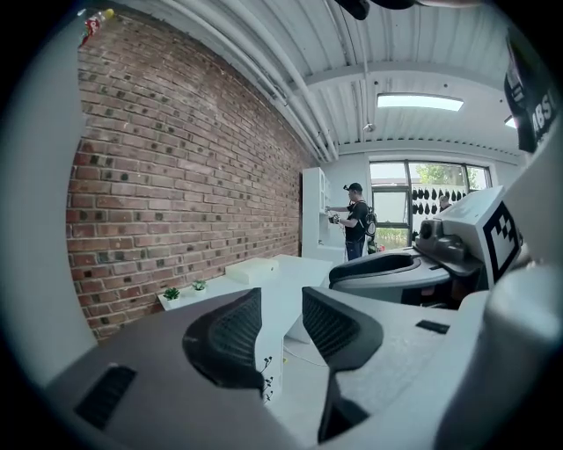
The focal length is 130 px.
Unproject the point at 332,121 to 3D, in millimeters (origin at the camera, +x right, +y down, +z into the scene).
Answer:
(936, -1892, 1985)

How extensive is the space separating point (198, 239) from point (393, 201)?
3.718 m

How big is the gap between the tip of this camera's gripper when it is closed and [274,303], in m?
0.562

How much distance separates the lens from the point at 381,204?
107.08 inches

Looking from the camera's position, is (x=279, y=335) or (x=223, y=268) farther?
(x=223, y=268)

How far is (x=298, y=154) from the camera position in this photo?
1.995 m

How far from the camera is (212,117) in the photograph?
2.339 feet

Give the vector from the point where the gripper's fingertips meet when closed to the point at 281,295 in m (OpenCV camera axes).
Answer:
(-0.007, 0.319, 0.536)

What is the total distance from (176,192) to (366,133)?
338.3 centimetres

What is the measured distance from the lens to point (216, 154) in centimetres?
79.5

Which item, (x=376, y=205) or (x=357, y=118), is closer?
(x=357, y=118)

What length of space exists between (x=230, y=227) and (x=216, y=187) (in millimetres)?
299

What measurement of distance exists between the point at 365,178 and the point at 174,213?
132.94 inches

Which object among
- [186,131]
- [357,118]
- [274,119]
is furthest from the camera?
[357,118]

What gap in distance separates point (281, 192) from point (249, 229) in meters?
0.688

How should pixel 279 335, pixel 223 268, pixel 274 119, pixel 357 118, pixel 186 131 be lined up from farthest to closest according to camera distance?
pixel 357 118, pixel 274 119, pixel 223 268, pixel 186 131, pixel 279 335

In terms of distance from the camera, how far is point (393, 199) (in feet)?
8.477

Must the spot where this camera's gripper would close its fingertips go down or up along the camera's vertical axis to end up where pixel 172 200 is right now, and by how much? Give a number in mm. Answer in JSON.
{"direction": "up", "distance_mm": 181}

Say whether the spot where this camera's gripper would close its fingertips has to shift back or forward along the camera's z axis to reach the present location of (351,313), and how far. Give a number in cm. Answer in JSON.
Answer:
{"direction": "back", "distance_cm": 5.0}

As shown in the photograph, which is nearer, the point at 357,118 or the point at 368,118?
the point at 368,118

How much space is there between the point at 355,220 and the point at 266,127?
1.504 meters

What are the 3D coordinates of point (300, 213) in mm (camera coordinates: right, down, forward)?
(296, -185, 2088)

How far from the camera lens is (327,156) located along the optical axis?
264.8 cm

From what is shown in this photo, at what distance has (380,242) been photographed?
2752mm

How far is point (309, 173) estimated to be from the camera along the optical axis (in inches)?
75.40

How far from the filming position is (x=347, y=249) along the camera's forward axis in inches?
68.35

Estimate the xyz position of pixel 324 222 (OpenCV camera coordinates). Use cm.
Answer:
(80.2, -3.7, 244.7)
